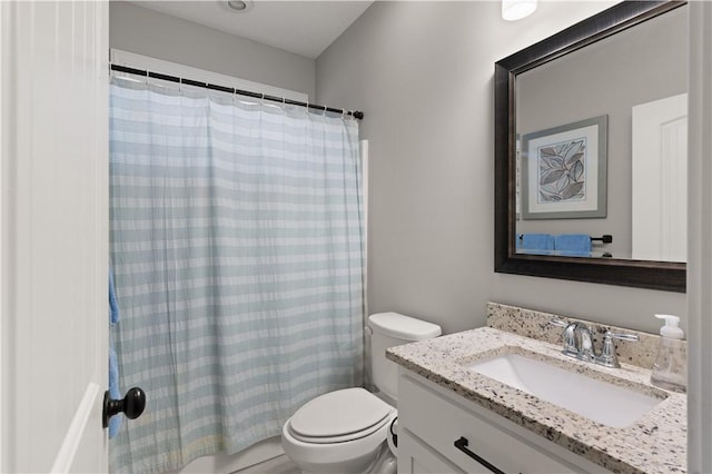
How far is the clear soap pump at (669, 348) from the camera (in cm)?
89.0
